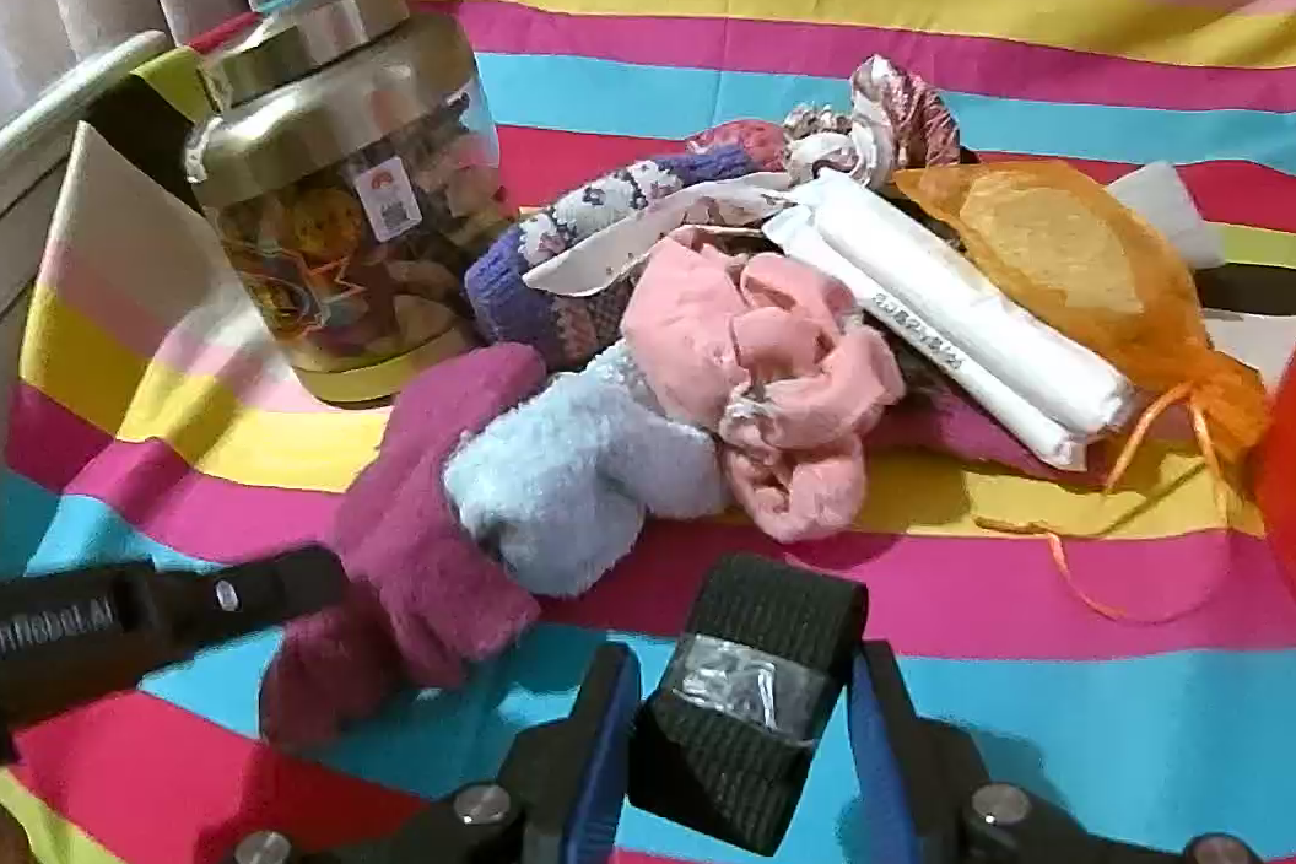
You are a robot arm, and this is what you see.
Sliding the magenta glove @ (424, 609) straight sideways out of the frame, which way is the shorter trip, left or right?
Left.

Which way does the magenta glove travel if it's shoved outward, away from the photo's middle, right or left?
Left.

